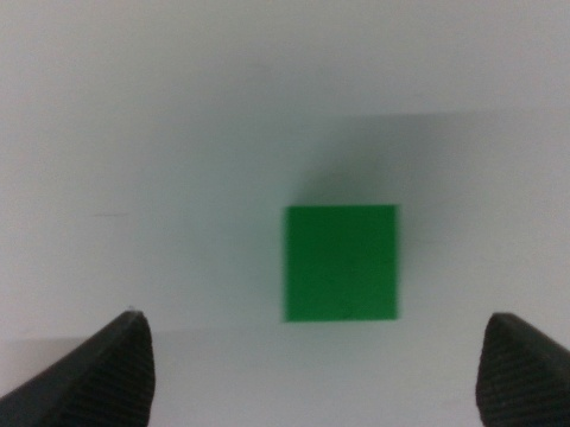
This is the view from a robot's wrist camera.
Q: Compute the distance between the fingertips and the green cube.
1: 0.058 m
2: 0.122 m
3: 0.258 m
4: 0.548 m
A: 2: 0.122 m
